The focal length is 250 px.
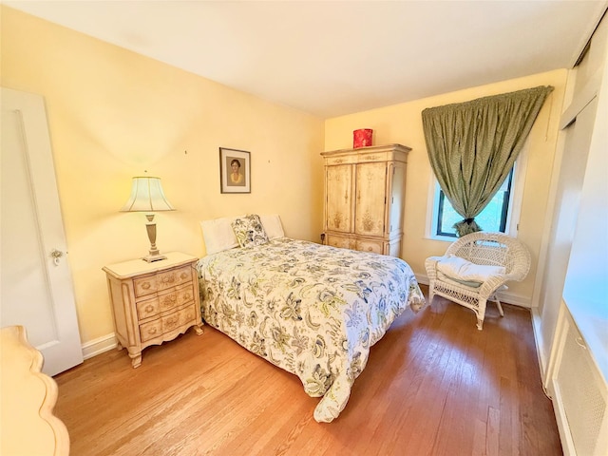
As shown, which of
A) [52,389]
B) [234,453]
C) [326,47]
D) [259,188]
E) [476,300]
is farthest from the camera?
[259,188]

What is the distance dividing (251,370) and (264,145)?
2598 millimetres

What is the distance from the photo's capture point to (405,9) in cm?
166

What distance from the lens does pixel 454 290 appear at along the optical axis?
2672 millimetres

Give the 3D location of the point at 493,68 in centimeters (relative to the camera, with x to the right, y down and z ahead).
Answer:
(189, -158, 251)

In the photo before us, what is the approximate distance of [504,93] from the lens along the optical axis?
2752 millimetres

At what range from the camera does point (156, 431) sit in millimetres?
1446

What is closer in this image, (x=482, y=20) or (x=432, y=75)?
(x=482, y=20)

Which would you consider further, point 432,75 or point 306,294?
point 432,75

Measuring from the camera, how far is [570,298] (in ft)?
4.98

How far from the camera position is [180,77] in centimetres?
245

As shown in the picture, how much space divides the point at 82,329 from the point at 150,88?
7.00 ft

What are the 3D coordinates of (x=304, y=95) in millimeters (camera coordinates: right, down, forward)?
(6, -1660, 3158)

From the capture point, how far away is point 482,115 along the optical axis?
2.86 m

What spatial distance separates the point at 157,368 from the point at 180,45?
102 inches

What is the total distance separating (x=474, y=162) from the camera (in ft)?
9.66

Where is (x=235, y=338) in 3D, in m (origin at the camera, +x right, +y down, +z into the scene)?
(-0.61, 0.99, 2.25)

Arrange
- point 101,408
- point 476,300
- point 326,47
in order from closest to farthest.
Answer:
point 101,408, point 326,47, point 476,300

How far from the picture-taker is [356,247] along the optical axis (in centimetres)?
362

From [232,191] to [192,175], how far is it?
50 centimetres

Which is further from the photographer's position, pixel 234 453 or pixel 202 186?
pixel 202 186

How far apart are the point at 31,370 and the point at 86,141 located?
1.81m

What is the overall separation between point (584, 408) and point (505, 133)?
2.62 metres
